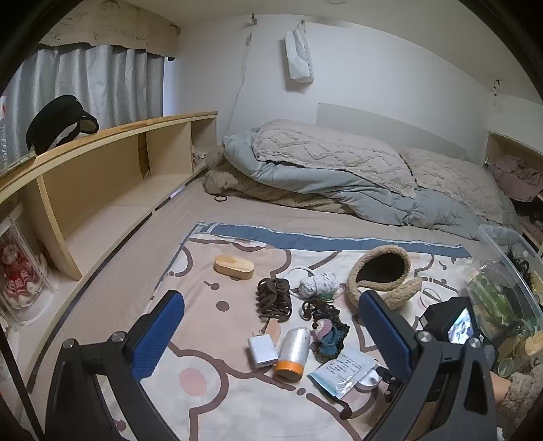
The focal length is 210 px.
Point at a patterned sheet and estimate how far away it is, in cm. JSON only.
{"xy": [204, 386], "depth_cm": 22.4}
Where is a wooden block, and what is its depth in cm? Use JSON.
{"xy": [229, 265], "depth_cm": 42.8}
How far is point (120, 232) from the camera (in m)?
0.470
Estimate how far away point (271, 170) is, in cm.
70.6
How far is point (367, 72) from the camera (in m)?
0.799
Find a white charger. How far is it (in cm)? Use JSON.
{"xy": [261, 345], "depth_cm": 27.7}
